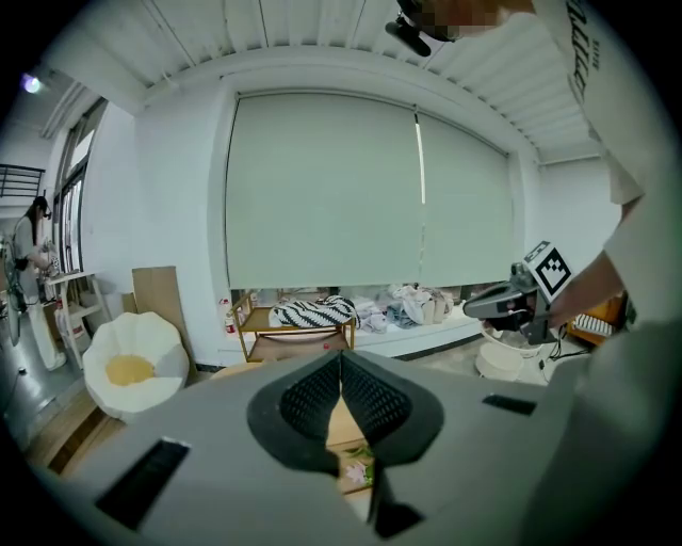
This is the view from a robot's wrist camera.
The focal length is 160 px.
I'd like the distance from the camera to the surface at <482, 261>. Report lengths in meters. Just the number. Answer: 1.61
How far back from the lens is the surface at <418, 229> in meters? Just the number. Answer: 1.39
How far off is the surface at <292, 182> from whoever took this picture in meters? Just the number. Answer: 1.16
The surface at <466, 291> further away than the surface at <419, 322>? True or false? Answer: True.
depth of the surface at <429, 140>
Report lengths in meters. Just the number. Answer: 1.25
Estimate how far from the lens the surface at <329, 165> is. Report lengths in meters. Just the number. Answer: 1.17
